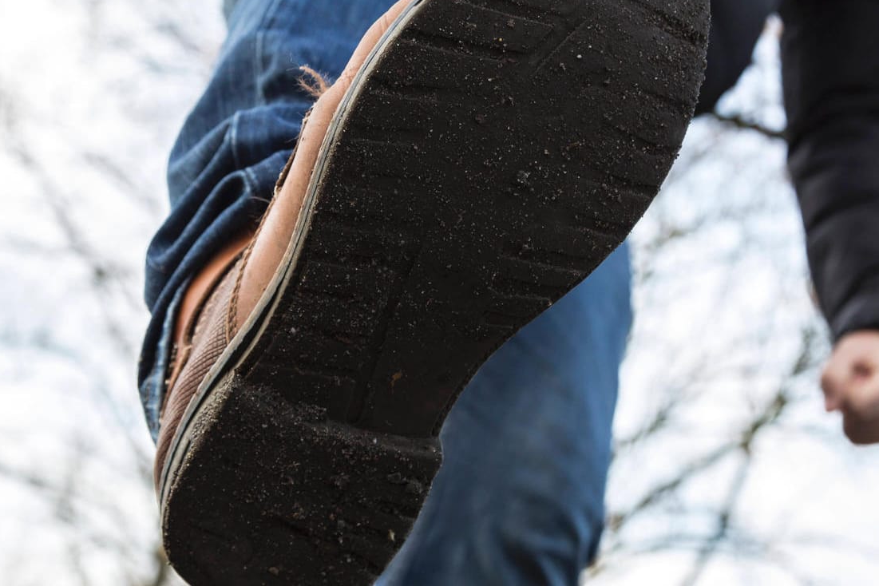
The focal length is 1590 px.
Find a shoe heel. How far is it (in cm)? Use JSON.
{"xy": [291, 494], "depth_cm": 51.8}
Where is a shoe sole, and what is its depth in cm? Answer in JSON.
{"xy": [448, 227], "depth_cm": 50.7}
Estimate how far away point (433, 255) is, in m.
0.507
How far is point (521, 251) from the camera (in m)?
0.519
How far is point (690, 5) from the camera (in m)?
0.530
